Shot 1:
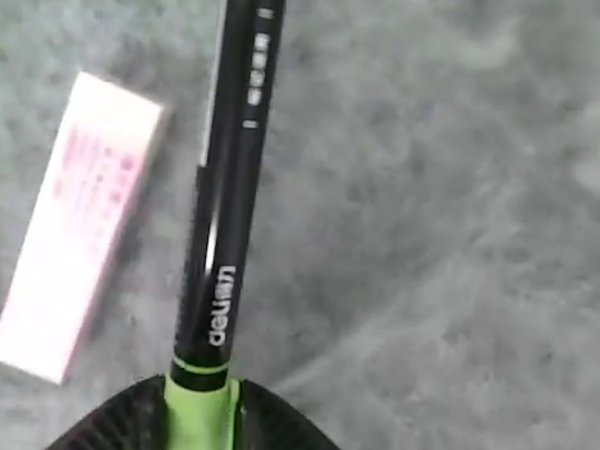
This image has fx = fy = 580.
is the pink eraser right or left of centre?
Left.

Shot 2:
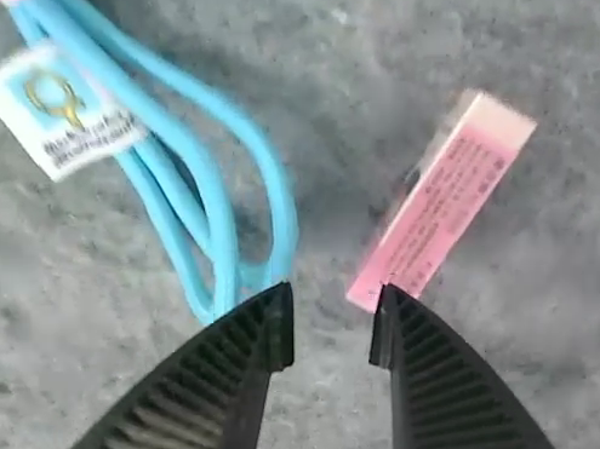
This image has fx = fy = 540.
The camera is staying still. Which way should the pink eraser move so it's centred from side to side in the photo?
Left.

